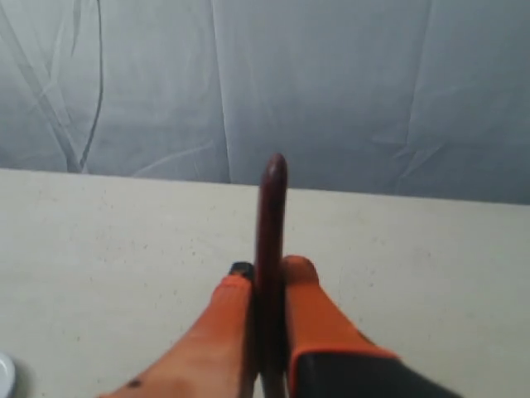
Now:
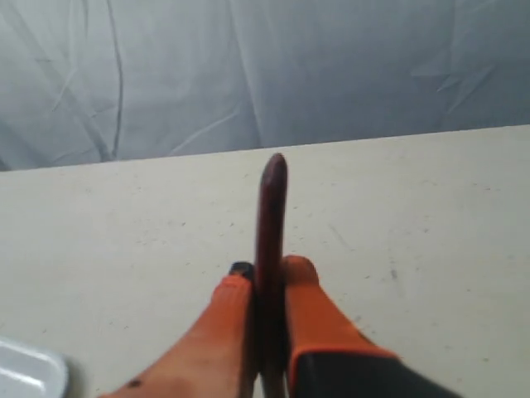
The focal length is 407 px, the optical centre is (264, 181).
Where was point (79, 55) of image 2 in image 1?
[65, 66]
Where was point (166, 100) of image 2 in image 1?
[143, 123]
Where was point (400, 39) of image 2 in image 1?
[366, 106]
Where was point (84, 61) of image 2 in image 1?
[68, 73]
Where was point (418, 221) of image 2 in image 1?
[363, 273]
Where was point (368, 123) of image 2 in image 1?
[329, 175]
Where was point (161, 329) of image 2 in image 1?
[114, 347]
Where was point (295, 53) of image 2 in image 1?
[272, 102]
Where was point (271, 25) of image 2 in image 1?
[254, 73]
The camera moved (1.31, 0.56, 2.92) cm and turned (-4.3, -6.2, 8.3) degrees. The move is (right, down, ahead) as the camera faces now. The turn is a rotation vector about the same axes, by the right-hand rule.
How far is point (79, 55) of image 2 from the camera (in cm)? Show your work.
In image 1: (65, 66)
Lens distortion: small
With the camera's turn undone = (65, 66) rotated by (4.3, 6.2, -8.3) degrees = (97, 65)
Parallax in x = 97 − 79 = 18 px
Pixels from centre = 97 − 264 = -167 px
Depth = (focal length × move right − pixels from centre × move ahead) ÷ parallax = (407 × 1.31 − (-167) × 2.92) ÷ 18 = (533.17 − (-487.64)) ÷ 18 = 1020.81 ÷ 18 = 56.7 cm
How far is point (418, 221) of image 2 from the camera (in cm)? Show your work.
In image 1: (363, 273)
Lens distortion: small
With the camera's turn undone = (363, 273) rotated by (4.3, 6.2, -8.3) degrees = (420, 225)
Parallax in y = 225 − 221 = 4 px, too small to triangulate
Estimated depth ≈ 32.6 cm
